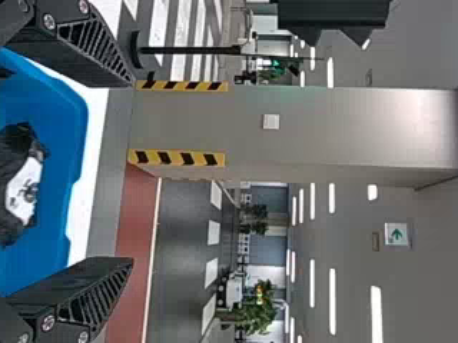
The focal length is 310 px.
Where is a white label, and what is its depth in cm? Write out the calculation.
Pixel: (22, 187)
Opposite edges: (17, 216), (28, 158)
Span in pixels = √((28 - 17)² + (216 - 158)²) = 59 px
True span ≈ 6.3 cm
Distance = focal length × true span / span in pixels = 310 × 6.3 / 59 = 33.1 cm
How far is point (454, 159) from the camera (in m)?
2.39
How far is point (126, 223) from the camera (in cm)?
273.9
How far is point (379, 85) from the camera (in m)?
4.21
